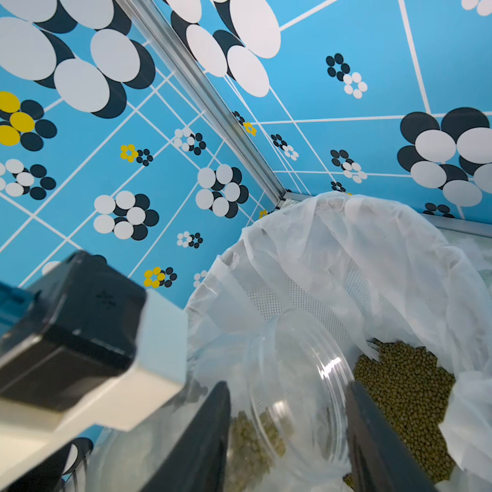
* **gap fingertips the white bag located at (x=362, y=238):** 16.9 centimeters
